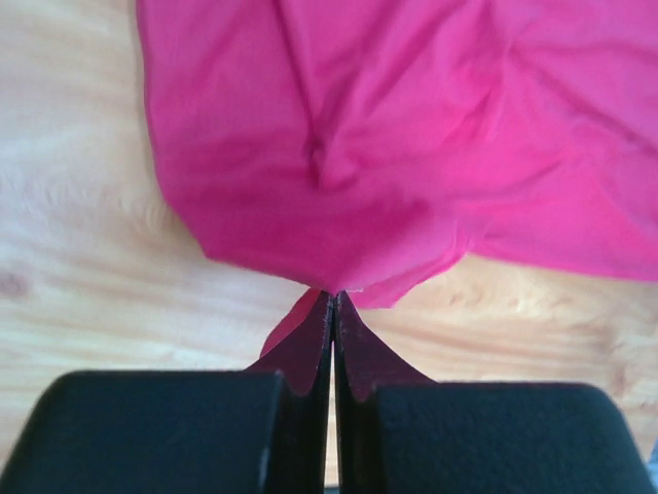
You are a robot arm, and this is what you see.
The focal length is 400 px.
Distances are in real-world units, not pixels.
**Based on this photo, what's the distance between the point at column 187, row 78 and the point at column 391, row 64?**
The distance is about 12 cm.

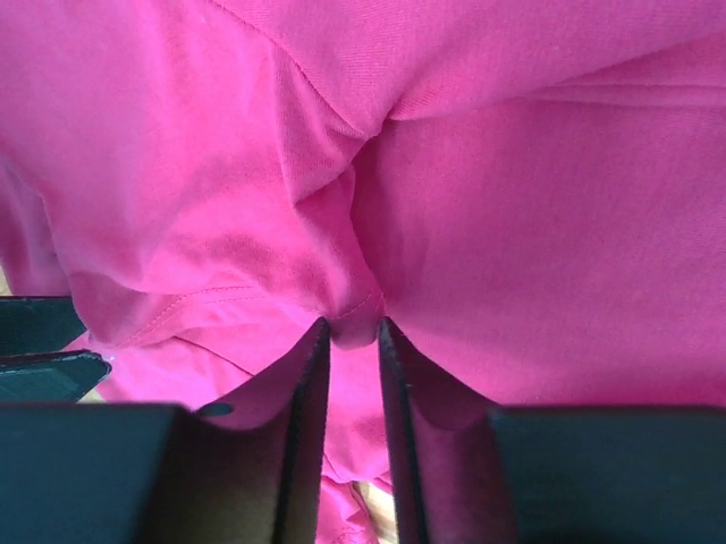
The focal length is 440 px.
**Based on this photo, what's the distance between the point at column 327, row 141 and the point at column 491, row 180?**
The distance is about 4 cm.

